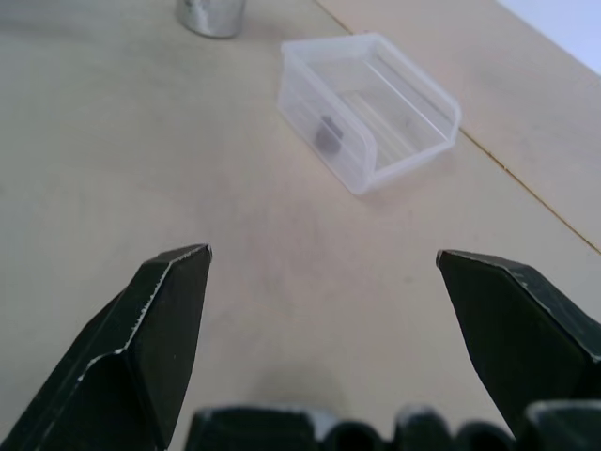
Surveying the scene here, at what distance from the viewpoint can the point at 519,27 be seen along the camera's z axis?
1.822 ft

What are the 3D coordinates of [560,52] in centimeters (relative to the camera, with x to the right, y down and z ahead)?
(39.2, -25.7, 54.1)

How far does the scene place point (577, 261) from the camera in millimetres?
268

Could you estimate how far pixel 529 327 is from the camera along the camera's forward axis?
0.066 metres

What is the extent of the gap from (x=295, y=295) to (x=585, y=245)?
0.807 feet

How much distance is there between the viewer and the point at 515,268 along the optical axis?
0.244ft

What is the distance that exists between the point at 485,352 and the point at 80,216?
0.172 meters

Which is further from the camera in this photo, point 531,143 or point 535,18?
point 535,18

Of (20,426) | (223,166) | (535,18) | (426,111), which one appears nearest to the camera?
(20,426)

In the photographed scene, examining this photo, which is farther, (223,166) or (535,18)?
(535,18)

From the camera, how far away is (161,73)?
0.812 feet

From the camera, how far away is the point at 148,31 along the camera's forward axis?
0.271 m

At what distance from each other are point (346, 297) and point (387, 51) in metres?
0.197

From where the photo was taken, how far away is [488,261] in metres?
0.081

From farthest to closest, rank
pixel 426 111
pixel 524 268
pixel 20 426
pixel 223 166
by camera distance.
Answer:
1. pixel 426 111
2. pixel 223 166
3. pixel 524 268
4. pixel 20 426

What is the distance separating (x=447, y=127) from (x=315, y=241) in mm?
176

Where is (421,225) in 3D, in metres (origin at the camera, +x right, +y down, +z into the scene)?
(0.081, 0.000, 0.239)

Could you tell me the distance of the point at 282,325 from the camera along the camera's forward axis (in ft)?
0.559

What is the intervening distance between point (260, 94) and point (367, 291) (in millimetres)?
162

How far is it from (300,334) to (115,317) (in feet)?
0.386

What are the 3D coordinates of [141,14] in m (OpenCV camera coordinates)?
(-0.117, -0.161, 0.279)

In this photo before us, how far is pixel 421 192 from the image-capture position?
0.260 meters

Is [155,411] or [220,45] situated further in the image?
[220,45]
